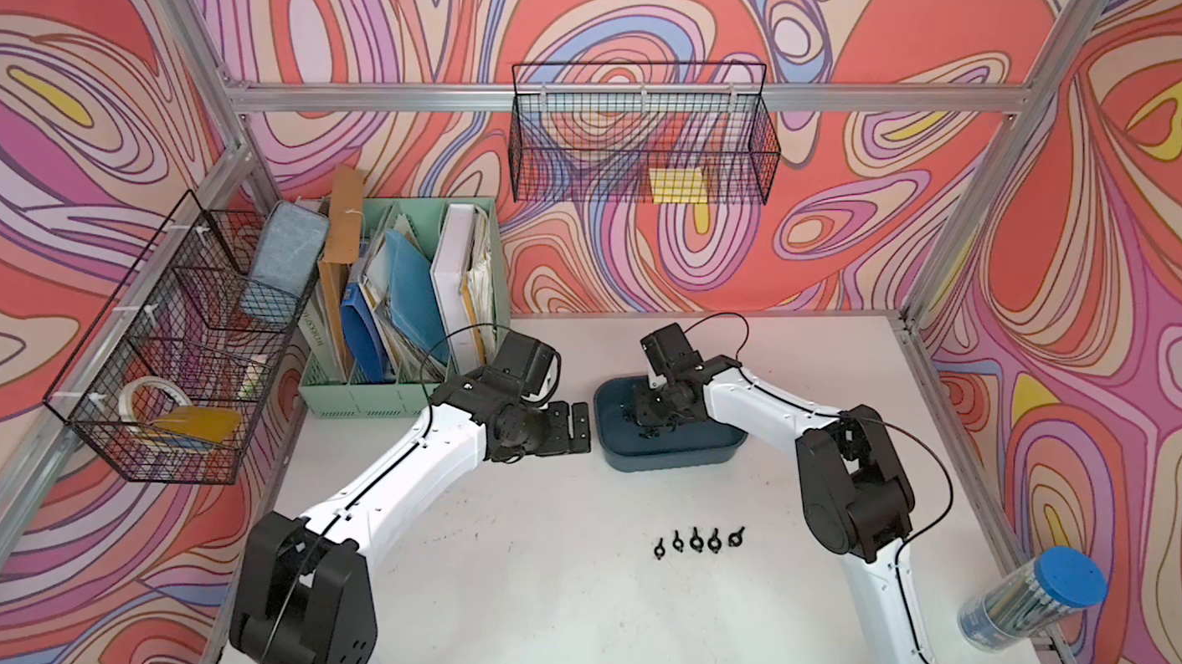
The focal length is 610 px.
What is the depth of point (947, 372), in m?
1.172
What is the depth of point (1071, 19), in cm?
82.4
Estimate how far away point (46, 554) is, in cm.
63.5
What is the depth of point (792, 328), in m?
1.254
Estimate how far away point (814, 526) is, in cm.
62.9
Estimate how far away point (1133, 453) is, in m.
0.756
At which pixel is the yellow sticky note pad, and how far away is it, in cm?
(671, 192), 84.5 cm
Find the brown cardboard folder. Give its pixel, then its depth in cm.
(344, 225), 89.9 cm
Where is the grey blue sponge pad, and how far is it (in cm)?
(296, 236), 82.2 cm
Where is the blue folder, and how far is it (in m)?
(415, 312), 0.970 m
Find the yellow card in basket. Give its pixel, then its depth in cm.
(210, 425), 68.8 cm
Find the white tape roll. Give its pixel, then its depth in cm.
(183, 400), 74.7 cm
